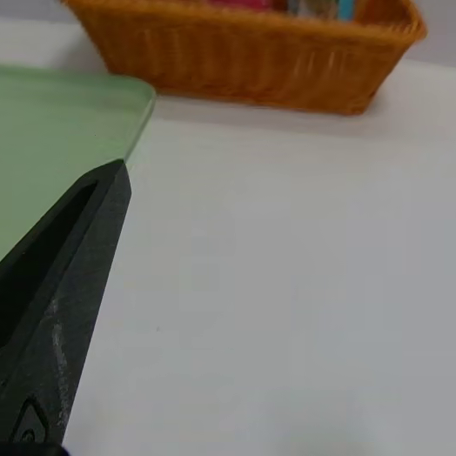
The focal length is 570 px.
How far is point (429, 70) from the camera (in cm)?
63.7
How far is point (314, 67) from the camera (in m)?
0.456
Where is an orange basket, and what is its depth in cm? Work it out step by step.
Pixel: (223, 53)
Edge pixels: (73, 11), (407, 50)
Apparent size = √((407 − 73)² + (50 − 11)²) = 336 px
Real size ≈ 25.4 cm
Depth = focal length × real size ÷ apparent size = 570 × 25.4 ÷ 336 = 43.1 cm
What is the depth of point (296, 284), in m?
0.285
